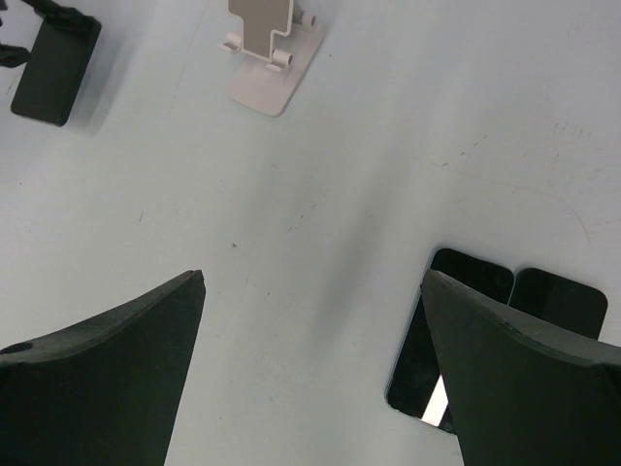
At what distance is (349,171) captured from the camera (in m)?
0.363

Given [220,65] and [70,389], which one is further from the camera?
[220,65]

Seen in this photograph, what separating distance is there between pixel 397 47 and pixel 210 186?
23.5 cm

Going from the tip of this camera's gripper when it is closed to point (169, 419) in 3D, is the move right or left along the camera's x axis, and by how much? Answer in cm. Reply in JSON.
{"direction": "left", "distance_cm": 4.4}

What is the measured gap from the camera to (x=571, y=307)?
30.8cm

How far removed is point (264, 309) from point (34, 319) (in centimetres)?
24.1

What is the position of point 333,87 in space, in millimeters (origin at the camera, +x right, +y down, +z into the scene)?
(19, -149, 381)

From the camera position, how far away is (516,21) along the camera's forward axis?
1.204 ft

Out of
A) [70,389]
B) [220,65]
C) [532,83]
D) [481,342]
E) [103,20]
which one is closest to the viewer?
[70,389]

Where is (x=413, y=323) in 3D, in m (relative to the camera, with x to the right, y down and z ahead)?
(0.085, 0.075, 0.325)

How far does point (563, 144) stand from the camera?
340 mm

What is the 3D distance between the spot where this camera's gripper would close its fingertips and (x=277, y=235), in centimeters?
21.6

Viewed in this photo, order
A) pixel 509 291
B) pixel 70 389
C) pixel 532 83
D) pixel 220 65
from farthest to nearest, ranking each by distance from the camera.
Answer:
pixel 220 65, pixel 532 83, pixel 509 291, pixel 70 389

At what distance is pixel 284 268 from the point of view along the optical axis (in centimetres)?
35.5

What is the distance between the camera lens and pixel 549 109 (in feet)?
1.140

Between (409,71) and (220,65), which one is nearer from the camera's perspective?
(409,71)

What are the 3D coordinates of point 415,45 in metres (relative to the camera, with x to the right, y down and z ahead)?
(0.101, -0.191, 0.377)

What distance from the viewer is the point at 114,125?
0.409m

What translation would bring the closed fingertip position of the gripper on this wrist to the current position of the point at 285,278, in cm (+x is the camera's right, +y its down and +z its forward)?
(-2.6, 2.2, 20.4)

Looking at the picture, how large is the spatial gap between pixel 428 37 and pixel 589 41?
0.484ft

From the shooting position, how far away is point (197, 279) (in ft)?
0.475

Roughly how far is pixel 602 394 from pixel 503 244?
302 millimetres

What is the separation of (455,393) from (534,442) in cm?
4.2

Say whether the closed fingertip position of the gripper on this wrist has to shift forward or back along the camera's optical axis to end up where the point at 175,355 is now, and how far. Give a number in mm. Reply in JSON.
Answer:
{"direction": "back", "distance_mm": 29}

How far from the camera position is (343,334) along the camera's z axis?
1.105ft

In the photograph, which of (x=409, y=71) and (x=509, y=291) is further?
(x=409, y=71)

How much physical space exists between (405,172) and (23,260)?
40.2cm
